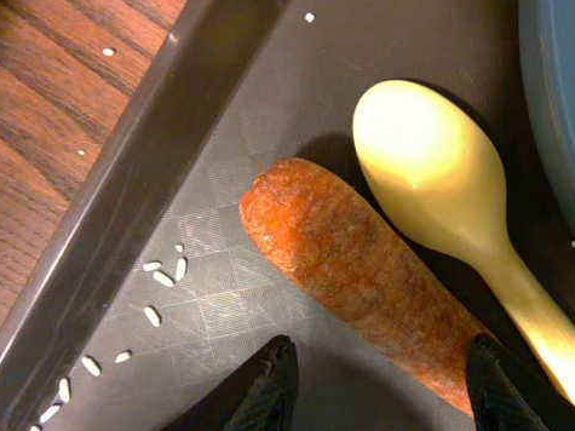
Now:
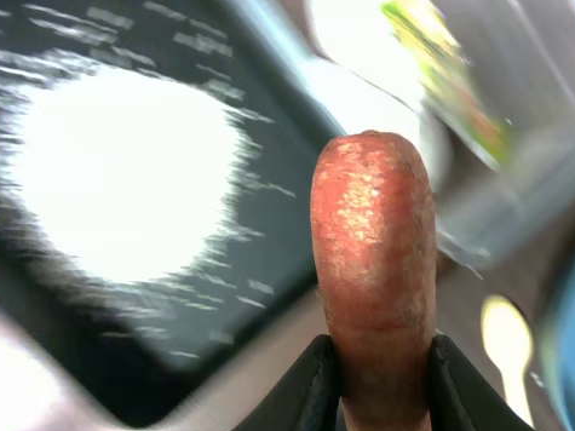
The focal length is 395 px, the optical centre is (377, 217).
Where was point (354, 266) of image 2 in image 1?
moved
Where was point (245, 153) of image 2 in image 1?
out of view
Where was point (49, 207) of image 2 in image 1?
out of view
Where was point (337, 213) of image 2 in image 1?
moved
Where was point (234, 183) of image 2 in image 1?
out of view
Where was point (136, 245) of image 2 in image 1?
out of view
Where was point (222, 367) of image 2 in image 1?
out of view
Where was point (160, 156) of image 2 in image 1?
out of view
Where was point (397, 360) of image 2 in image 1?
moved
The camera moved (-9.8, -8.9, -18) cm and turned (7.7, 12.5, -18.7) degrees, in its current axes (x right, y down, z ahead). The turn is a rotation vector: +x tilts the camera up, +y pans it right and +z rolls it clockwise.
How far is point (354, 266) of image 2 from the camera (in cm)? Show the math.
Match in image 1: it moved, so can't triangulate
Depth ≈ 7.7 cm
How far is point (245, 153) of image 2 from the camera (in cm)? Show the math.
Match in image 1: out of view, so can't triangulate
Depth ≈ 24.7 cm
